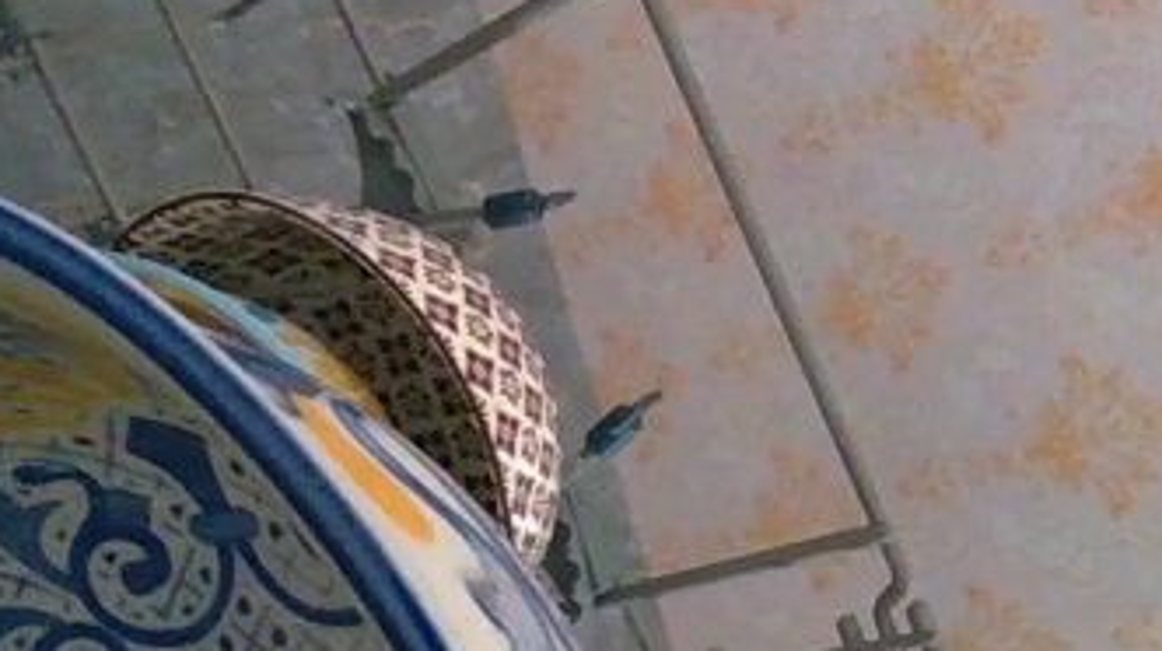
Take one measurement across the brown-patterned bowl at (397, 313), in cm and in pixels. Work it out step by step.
True span: about 8.4 cm
Edge pixels: (219, 193), (562, 460)
Apparent span = sqrt((562 - 219)^2 + (460 - 193)^2) = 435 px
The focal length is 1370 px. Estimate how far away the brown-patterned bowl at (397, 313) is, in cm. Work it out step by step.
Distance = focal length * true span / apparent span = 1370 * 8.4 / 435 = 26.5 cm
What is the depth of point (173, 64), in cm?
40.4
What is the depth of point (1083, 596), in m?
0.491
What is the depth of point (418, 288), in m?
0.257
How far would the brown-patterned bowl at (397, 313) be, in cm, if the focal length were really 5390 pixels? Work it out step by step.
Distance = focal length * true span / apparent span = 5390 * 8.4 / 435 = 104.1 cm
